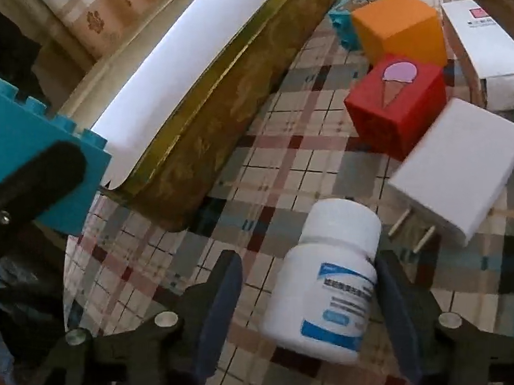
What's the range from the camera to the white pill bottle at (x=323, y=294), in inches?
Estimated at 3.7 in.
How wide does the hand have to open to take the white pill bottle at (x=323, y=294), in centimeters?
About 3.2 cm.
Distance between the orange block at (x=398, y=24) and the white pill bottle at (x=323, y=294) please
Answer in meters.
I get 0.132 m.
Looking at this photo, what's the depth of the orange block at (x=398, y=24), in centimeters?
It's roughly 14.6 cm from the lens.
